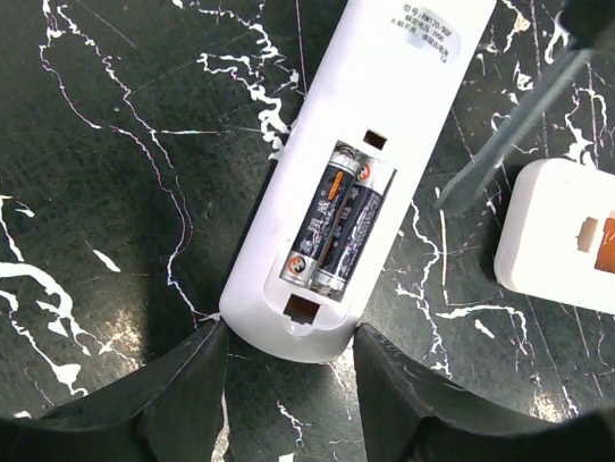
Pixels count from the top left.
- If a pointer moved straight across the picture from left to right, would it pass the white remote located at (378, 102) before the thin shaft located at (503, 141)?
- yes
- From the camera's view, would pushing the white remote located at (378, 102) on its left side make it slide toward the thin shaft located at (503, 141)?
- yes
